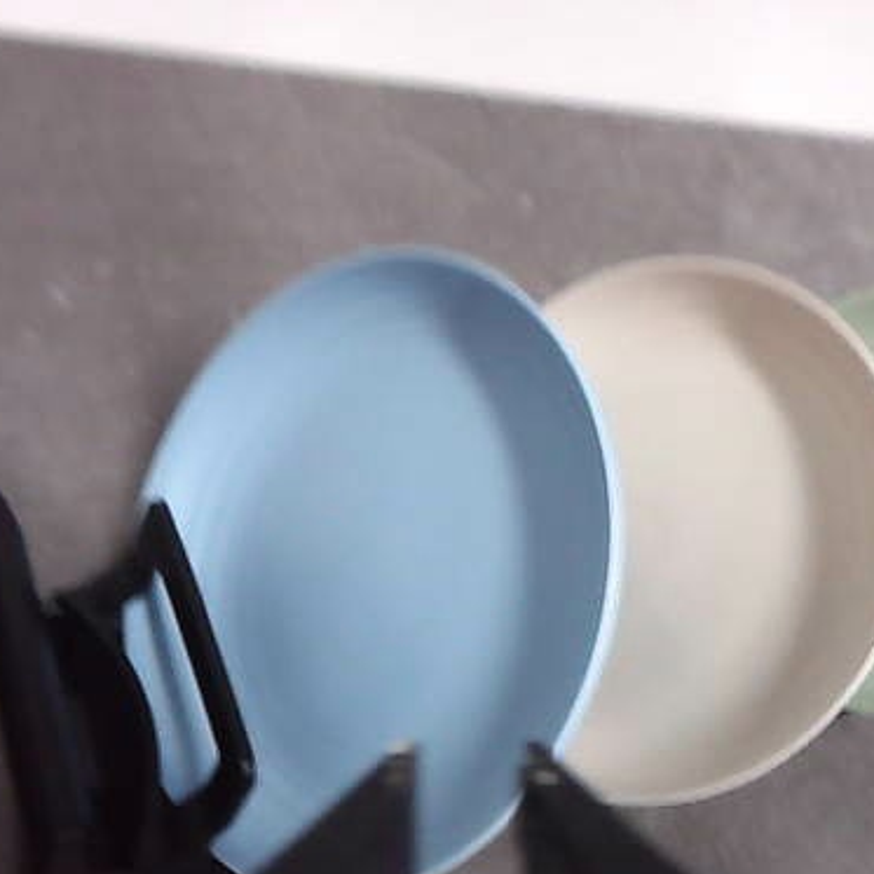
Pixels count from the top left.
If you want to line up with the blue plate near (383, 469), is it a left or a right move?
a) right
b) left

b

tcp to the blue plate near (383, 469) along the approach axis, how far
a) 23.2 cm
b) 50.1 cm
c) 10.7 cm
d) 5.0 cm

a

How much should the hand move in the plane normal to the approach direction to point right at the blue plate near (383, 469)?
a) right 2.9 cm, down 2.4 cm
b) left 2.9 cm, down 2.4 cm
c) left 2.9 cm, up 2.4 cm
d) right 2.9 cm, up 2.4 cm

b

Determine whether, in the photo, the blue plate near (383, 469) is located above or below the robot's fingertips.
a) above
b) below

a

